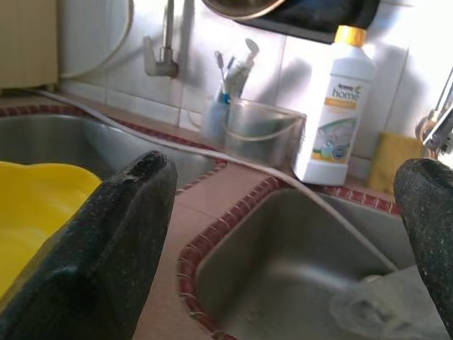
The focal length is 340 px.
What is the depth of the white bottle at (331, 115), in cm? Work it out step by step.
True size ≈ 22.3 cm
Endpoints: (313, 183), (355, 28)
Size in the image = √((355 − 313)² + (183 − 28)²) = 161 px
Depth = focal length × true size / size in the image = 340 × 22.3 / 161 = 47.1 cm
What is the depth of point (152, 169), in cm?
8.4
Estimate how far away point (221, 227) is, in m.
0.347
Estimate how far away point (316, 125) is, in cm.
47.1
